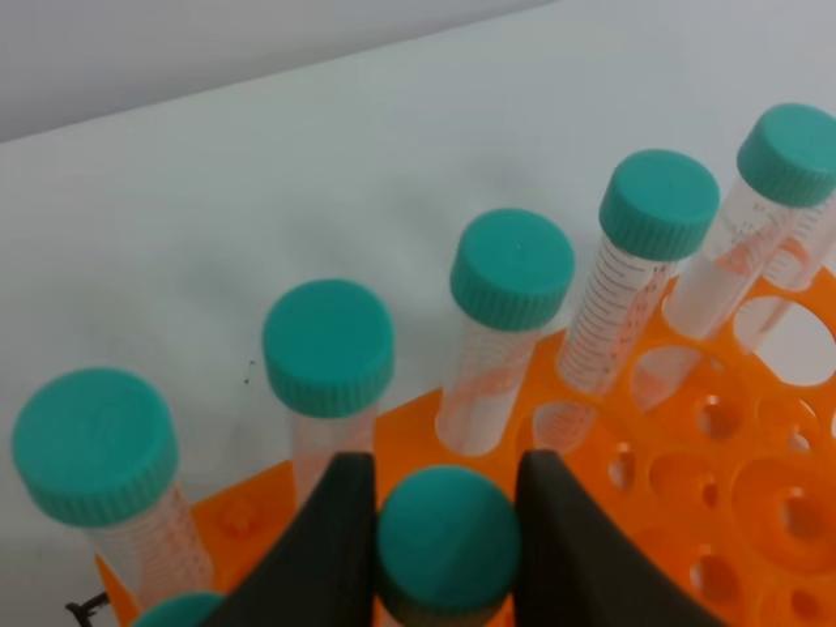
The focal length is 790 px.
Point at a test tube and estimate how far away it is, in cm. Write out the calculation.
Location: (447, 541)
Edge pixels: (376, 546), (519, 546)
Size in the image = 519 - 376 = 143 px
True size ~ 1.9 cm
Depth = focal length * true size / size in the image = 790 * 1.9 / 143 = 10.5 cm
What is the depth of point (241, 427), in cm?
27.8
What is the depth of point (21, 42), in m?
0.31
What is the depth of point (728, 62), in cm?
44.2
